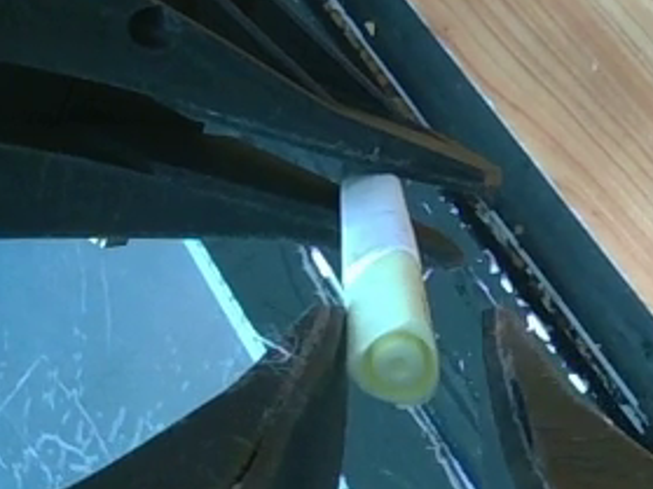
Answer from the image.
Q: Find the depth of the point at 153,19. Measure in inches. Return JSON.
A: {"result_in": 7.7}
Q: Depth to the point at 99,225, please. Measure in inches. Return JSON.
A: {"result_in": 8.1}
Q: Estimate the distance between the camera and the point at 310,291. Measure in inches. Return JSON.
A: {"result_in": 16.1}
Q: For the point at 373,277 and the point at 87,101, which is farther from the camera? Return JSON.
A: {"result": "point at 87,101"}
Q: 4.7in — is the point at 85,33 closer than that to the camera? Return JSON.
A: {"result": false}
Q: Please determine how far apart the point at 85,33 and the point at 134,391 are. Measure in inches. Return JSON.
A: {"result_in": 13.5}
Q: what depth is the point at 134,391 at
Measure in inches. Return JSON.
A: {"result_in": 20.1}
